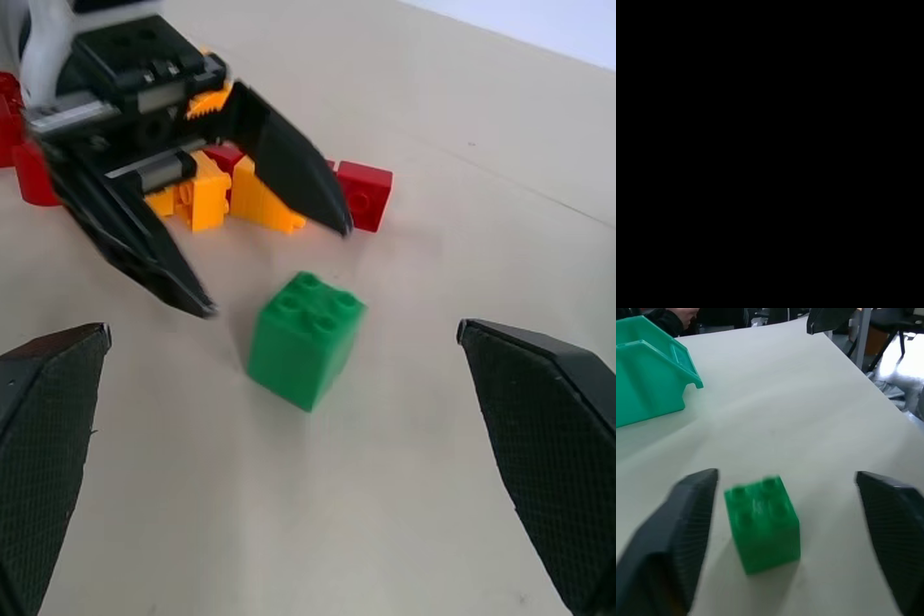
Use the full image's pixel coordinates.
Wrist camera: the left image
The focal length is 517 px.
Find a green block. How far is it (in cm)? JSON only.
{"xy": [304, 340], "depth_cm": 18.2}
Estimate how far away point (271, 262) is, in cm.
26.1
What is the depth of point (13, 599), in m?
0.06
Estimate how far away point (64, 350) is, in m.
0.08
